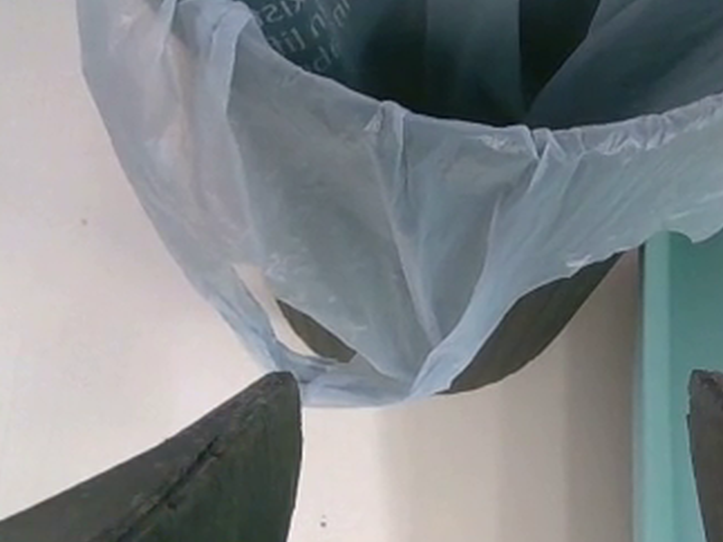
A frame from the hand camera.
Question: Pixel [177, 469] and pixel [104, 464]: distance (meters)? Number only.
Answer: 0.379

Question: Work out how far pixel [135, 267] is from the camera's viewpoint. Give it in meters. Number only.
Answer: 0.514

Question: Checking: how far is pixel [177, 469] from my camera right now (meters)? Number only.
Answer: 0.105

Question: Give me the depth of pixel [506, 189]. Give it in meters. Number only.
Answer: 0.230

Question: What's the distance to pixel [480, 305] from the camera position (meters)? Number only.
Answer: 0.264

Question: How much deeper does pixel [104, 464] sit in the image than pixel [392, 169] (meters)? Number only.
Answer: 0.230

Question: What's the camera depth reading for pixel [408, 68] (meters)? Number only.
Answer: 0.450

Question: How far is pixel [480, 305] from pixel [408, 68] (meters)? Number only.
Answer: 0.219

